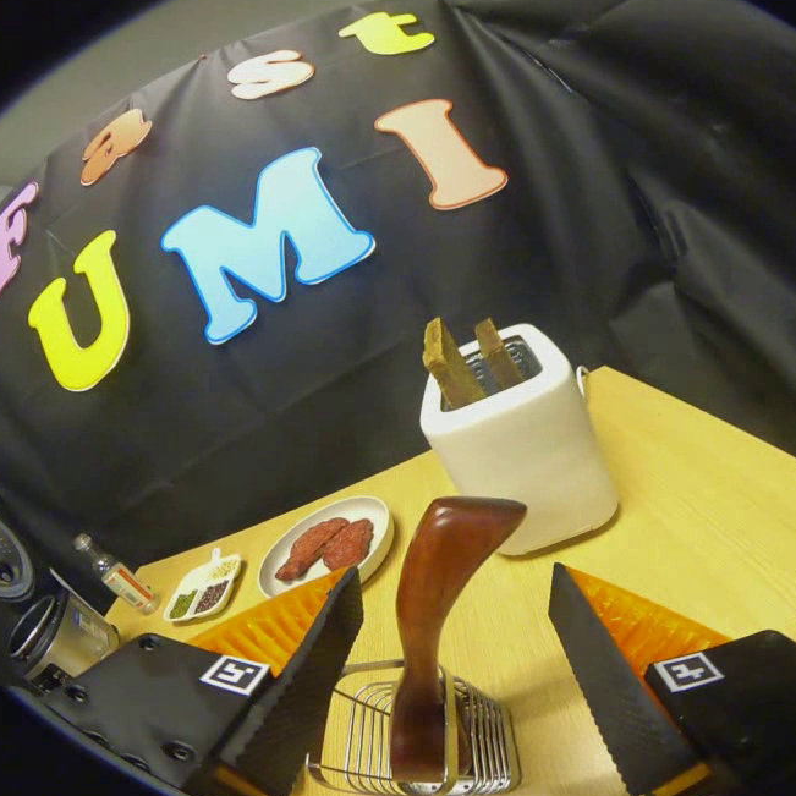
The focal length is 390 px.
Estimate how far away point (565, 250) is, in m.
0.68
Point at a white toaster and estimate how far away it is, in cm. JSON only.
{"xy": [515, 443], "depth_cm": 26.9}
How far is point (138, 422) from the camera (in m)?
0.59
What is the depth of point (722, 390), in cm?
63.8
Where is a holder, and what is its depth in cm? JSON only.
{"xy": [368, 700], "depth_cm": 22.6}
